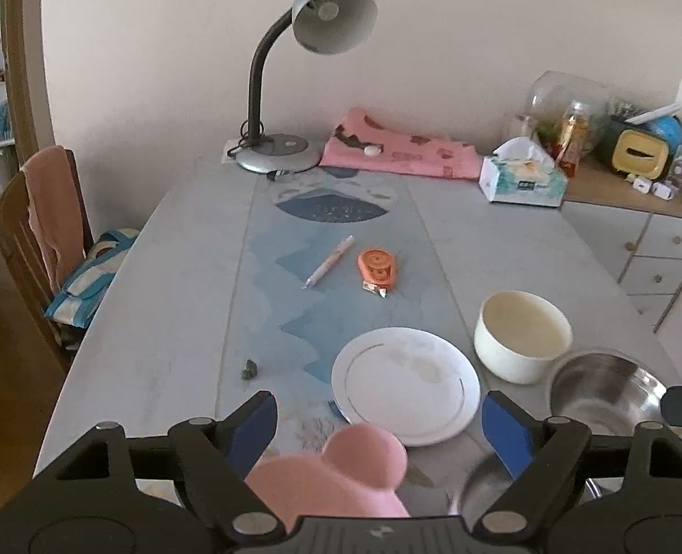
the spot at pixel 193,170 depth (from camera) (centimetres) ... 84
depth at the spot at pixel 213,542 (centimetres) ... 5
estimated depth of the spot at pixel 176,188 (centimetres) ... 77
true distance the spot at pixel 208,404 to the spot at pixel 213,542 (centimetres) ... 38
true distance the spot at pixel 176,188 to the spot at pixel 193,170 (centimetres) ... 9
closer: the spot at pixel 258,334 or the spot at pixel 502,102 ... spot at pixel 258,334
distance between the spot at pixel 502,102 and the spot at pixel 296,82 (centimetres) ... 54
the spot at pixel 296,82 depth estimate (centimetres) ... 96
